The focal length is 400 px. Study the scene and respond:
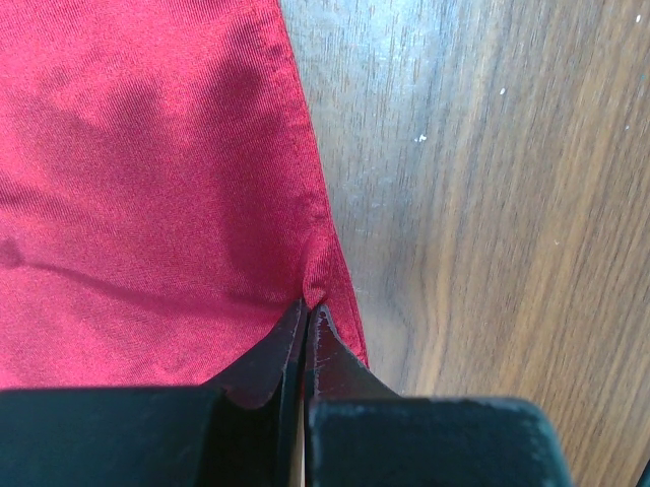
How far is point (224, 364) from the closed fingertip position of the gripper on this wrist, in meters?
0.04

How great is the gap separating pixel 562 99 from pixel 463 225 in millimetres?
55

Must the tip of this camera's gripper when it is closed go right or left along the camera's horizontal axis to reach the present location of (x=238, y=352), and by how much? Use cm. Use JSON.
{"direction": "left", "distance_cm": 2.8}

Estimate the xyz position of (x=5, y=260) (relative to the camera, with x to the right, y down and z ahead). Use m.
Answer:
(-0.114, 0.005, 0.137)

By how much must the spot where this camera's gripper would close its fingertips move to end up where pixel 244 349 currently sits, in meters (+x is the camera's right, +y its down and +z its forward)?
(-0.026, 0.016, 0.006)

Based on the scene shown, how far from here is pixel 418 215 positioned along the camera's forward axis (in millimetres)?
147

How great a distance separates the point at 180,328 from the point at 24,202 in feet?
0.22

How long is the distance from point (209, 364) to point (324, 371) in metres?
0.09

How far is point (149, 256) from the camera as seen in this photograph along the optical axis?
0.451 feet

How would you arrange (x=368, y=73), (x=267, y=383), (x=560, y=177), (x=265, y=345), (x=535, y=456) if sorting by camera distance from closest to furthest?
1. (x=535, y=456)
2. (x=267, y=383)
3. (x=265, y=345)
4. (x=368, y=73)
5. (x=560, y=177)

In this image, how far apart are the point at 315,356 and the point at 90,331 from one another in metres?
0.10

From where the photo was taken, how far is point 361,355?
0.17 meters

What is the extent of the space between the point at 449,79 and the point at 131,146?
0.10 metres

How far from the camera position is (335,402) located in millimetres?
33

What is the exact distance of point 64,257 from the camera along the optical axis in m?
0.14

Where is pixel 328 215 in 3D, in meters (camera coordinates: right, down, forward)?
(-0.001, -0.011, 0.141)

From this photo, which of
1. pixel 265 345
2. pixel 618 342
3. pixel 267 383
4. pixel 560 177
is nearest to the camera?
pixel 267 383

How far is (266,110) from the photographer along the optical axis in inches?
4.86

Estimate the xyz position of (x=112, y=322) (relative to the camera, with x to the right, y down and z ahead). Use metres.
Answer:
(-0.082, 0.028, 0.147)

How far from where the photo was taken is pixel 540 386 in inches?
7.38

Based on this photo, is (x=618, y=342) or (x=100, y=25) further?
(x=618, y=342)

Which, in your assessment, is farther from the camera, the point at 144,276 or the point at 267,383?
the point at 144,276

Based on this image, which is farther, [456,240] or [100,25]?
[456,240]

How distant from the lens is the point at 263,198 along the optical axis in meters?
0.13

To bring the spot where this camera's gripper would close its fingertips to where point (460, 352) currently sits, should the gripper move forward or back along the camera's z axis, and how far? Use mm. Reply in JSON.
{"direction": "forward", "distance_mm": 26}

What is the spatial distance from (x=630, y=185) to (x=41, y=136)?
0.686ft

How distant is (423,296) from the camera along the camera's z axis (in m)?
0.16
